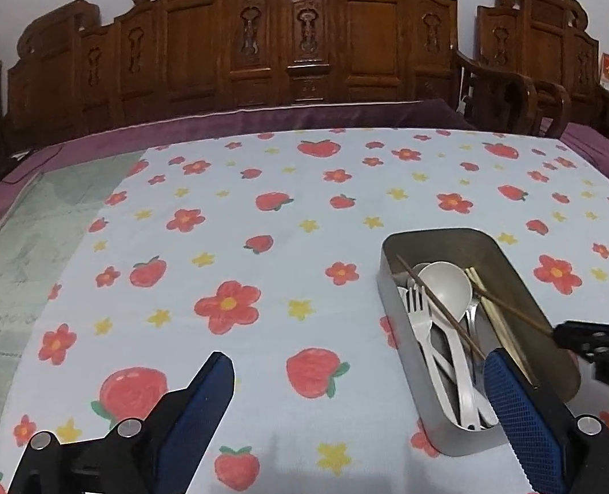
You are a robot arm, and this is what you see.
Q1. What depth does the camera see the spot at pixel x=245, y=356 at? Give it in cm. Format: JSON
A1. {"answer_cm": 29.9}

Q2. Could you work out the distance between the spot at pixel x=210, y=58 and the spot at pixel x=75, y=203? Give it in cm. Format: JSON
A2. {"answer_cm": 89.9}

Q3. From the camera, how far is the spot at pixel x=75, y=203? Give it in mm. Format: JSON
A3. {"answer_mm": 559}

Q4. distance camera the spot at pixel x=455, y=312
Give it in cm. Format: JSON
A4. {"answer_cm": 29.5}

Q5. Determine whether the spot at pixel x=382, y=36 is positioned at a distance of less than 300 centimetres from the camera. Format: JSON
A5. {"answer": true}

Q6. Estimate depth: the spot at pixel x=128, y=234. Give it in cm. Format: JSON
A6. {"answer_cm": 46.2}

